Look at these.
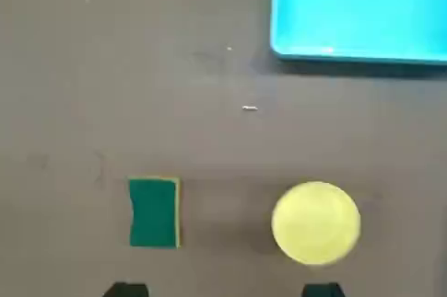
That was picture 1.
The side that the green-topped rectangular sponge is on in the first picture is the left.
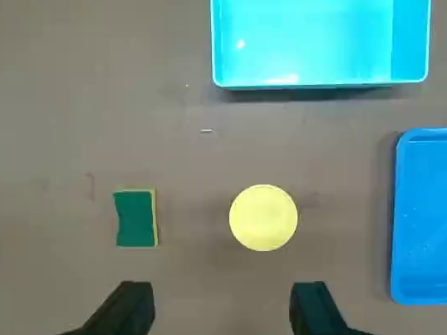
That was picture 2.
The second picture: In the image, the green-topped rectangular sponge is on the left.
